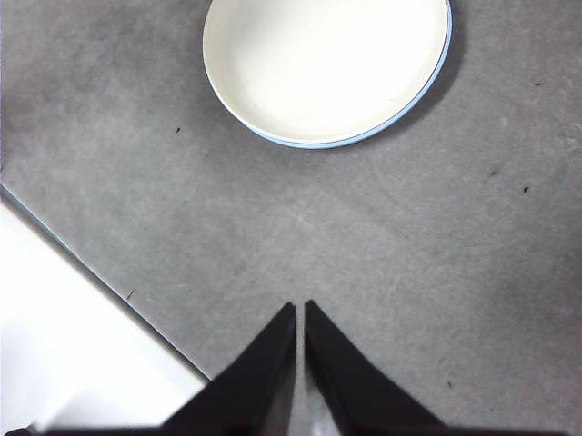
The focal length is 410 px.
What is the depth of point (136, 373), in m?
0.340
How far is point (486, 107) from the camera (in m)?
0.319
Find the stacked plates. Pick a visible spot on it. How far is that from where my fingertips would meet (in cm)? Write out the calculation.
Where the fingertips would meet: at (301, 315), depth: about 12.3 cm
Stacked plates: at (327, 64), depth: about 36.0 cm
Ahead = object depth - fingertip depth = 36.0 - 12.3 = 23.7 cm
Right of the fingertips: about 2.5 cm
Down from the fingertips: about -16.4 cm
Distance = sqrt(ahead^2 + right^2 + down^2) = sqrt(23.7^2 + 2.5^2 + (-16.4)^2) = 28.9 cm
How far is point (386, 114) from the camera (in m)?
0.321
